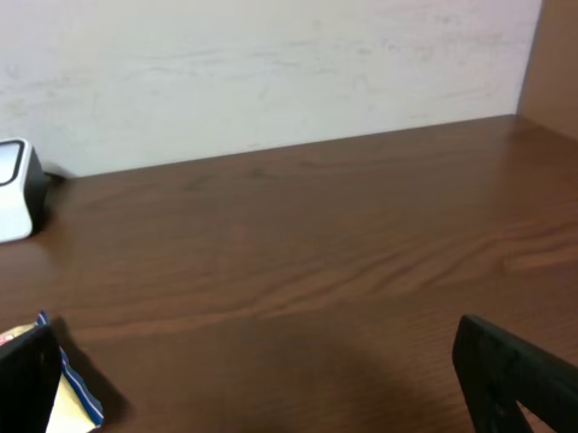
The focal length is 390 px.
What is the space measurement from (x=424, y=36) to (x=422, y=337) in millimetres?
466

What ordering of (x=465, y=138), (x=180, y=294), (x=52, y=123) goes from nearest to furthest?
(x=180, y=294), (x=52, y=123), (x=465, y=138)

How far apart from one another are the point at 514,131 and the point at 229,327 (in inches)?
21.45

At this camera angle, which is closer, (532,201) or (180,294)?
(180,294)

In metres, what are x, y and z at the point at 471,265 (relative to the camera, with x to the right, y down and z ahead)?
(0.161, 0.044, 0.365)

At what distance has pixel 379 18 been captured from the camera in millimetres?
560

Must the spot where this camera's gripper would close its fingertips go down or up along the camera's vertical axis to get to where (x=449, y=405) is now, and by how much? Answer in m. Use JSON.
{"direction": "down", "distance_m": 0.083}

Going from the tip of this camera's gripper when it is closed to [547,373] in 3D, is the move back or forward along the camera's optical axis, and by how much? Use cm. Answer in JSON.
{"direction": "back", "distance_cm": 2.3}

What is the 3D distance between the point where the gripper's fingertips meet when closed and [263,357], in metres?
0.203

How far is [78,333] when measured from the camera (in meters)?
0.308

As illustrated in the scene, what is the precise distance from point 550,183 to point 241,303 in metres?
0.394

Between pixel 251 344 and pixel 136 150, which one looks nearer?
pixel 251 344

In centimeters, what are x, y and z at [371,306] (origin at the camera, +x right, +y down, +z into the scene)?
(6.6, 7.3, 32.6)

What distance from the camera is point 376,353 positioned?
0.940 feet

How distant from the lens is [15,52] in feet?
1.535

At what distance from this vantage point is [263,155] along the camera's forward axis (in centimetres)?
59.5

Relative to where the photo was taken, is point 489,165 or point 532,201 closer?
point 532,201

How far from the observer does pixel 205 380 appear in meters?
0.269

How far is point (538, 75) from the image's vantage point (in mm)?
632

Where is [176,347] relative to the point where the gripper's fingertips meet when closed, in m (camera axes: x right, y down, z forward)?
(-0.077, 0.067, 0.201)

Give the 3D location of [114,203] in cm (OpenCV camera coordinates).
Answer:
(-22.7, -1.6, 48.9)

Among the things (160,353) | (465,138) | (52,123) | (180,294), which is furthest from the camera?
(465,138)

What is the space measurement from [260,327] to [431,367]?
0.409 feet

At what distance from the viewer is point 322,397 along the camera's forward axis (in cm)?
25.8

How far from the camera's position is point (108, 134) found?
547 mm

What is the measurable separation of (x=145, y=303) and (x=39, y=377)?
0.876ft

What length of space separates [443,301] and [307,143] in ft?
1.181
